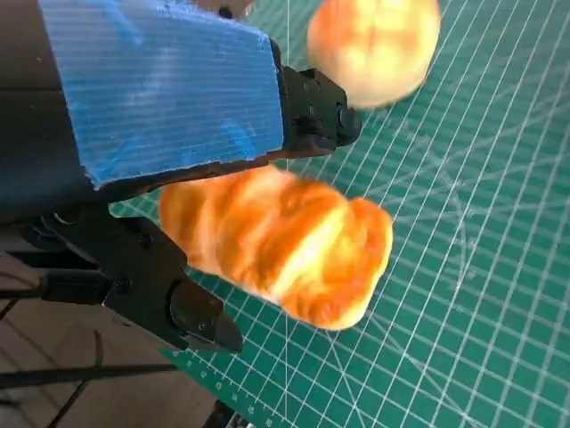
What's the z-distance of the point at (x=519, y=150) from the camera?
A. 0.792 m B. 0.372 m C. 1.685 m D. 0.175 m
D. 0.175 m
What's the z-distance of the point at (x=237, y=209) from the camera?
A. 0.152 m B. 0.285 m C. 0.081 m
A. 0.152 m
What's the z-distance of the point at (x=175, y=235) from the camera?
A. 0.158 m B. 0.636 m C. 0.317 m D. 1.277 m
A. 0.158 m
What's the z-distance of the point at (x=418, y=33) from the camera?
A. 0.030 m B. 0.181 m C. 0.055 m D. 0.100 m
B. 0.181 m
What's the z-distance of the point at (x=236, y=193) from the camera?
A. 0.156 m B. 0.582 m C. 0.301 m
A. 0.156 m
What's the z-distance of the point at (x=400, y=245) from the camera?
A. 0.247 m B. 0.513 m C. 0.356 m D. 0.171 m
D. 0.171 m
